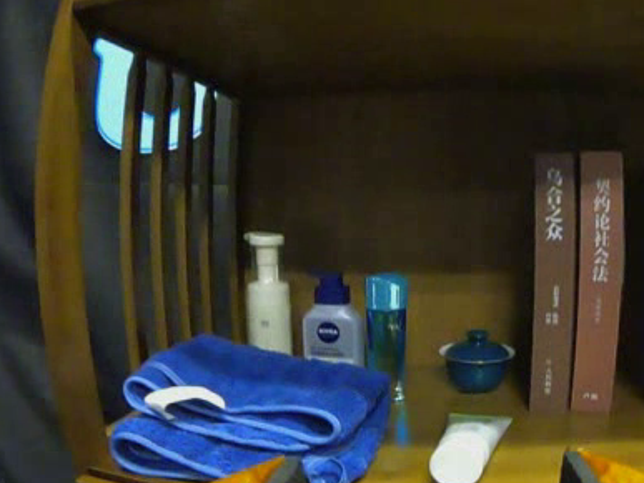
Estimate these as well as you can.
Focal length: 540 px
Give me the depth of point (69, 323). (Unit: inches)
13.9 in.
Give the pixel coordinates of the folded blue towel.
(253, 415)
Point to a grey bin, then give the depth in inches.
This photo doesn't show any grey bin.
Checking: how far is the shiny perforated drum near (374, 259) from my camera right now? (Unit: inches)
No shiny perforated drum in view, so I can't say.
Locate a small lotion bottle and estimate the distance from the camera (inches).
(333, 320), 21.5 in
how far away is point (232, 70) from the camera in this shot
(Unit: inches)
20.8 in.
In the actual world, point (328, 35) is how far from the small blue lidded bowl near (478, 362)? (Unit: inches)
14.4 in.
